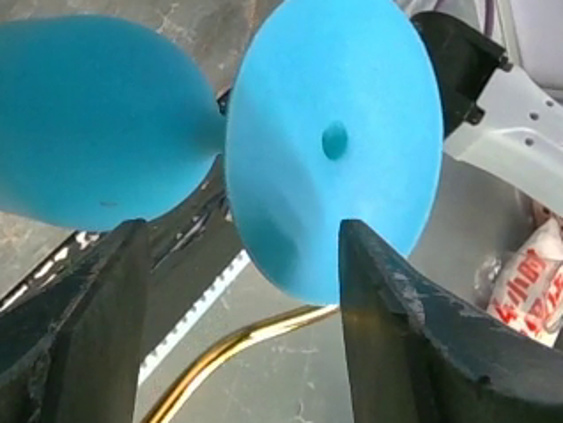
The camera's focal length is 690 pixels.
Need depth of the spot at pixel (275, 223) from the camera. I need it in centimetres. The depth is 14.7 cm.
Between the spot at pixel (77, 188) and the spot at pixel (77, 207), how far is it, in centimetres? Roughly 0.9 cm.
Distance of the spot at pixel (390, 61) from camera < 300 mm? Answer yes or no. Yes.
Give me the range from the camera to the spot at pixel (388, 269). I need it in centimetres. The camera is 11.3 cm from the spot at pixel (388, 269).
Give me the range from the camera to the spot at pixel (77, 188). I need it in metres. Roughly 0.210 m.
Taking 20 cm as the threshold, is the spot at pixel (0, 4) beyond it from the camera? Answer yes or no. Yes.
